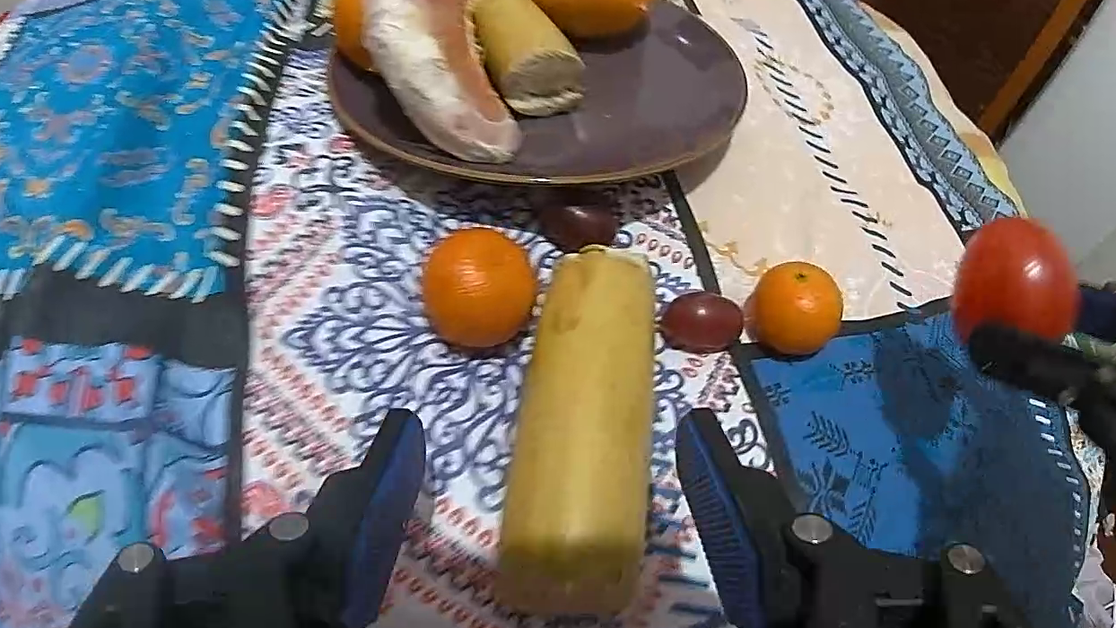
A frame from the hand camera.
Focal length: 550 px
Q: Can you tell me if the small orange at <479, 282> is too wide for a gripper that opens to 2 cm?
1: Yes
2: No
A: 1: Yes
Q: is the patterned cloth at <135, 306> left or right of the brown plate at <664, 100> in this picture?
1: right
2: left
A: 2: left
Q: In this photo, which way must the brown plate at <664, 100> travel vertically to reach the patterned cloth at <135, 306>: up or down?
1: down
2: up
A: 1: down
